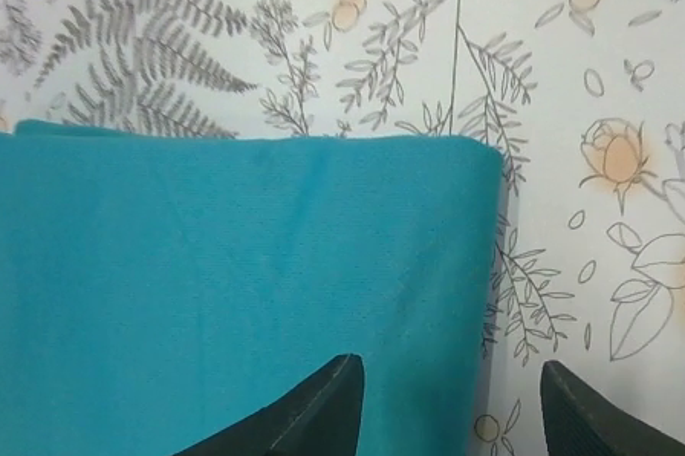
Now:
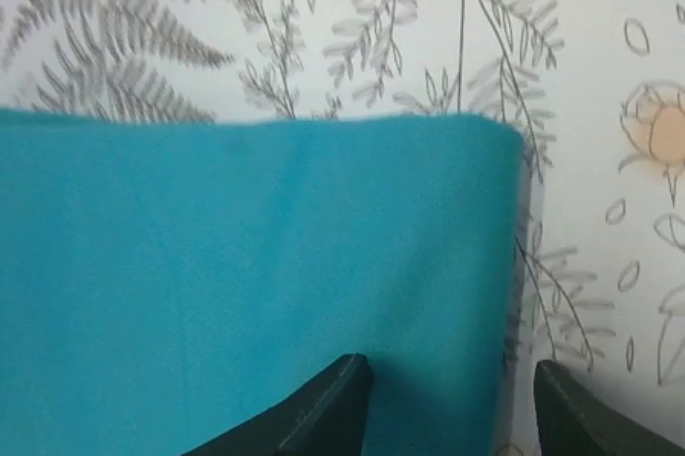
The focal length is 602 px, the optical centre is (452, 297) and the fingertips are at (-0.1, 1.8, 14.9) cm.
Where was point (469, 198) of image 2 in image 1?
[459, 205]
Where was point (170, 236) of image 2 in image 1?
[196, 234]
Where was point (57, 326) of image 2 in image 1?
[79, 315]
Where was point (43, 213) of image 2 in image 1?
[76, 212]
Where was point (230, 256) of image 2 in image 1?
[247, 253]
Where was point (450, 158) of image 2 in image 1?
[443, 172]
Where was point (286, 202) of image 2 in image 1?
[300, 207]
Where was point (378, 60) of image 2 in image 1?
[383, 92]
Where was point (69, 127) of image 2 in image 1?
[103, 137]
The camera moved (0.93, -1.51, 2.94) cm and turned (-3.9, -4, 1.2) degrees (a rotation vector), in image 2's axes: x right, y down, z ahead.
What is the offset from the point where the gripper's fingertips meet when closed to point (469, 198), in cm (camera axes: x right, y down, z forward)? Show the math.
Match in image 1: (459, 205)
Lens distortion: small
Corrected for the turn = (459, 205) rotated by (3.9, 4, -1.2) degrees = (499, 162)
Disparity in y = 162 - 198 = -36 px
Pixels from centre = 162 - 297 = -135 px
Depth = (focal length * move down - pixels from centre * move ahead) / disparity = (602 * (-1.51) - (-135) * 2.94) / (-36) = (-909.02 - (-396.9)) / (-36) = -512.12 / (-36) = 14.2 cm
Right of the camera = (x - centre x) * depth / focal length = (469 - 452) * 14.2 / 602 = 0.4 cm
Down from the camera = (y - centre y) * depth / focal length = (198 - 297) * 14.2 / 602 = -2.3 cm
From the fingertips = (right, down, depth) - fingertips = (0.4, -2.3, 14.2) - (-0.1, 1.8, 14.9) = (0.5, -4.1, -0.7) cm
If I closed now, would that point be between the fingertips? no
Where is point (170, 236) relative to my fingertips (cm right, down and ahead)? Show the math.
Match in image 1: (196, 234)
Lens distortion: small
Corrected for the turn = (196, 234) rotated by (3.9, 4, -1.2) degrees = (241, 199)
Disparity in x = 241 - 170 = 71 px
Pixels from centre = 241 - 452 = -211 px
Depth = (focal length * move right - pixels from centre * move ahead) / disparity = (602 * 0.93 - (-211) * 2.94) / 71 = (559.86 - (-620.34)) / 71 = 1180.2 / 71 = 16.6 cm
Right of the camera = (x - centre x) * depth / focal length = (170 - 452) * 16.6 / 602 = -7.8 cm
Down from the camera = (y - centre y) * depth / focal length = (236 - 297) * 16.6 / 602 = -1.7 cm
From the fingertips = (right, down, depth) - fingertips = (-7.8, -1.7, 16.6) - (-0.1, 1.8, 14.9) = (-7.7, -3.5, 1.7) cm
If I closed now, would that point be between the fingertips? no
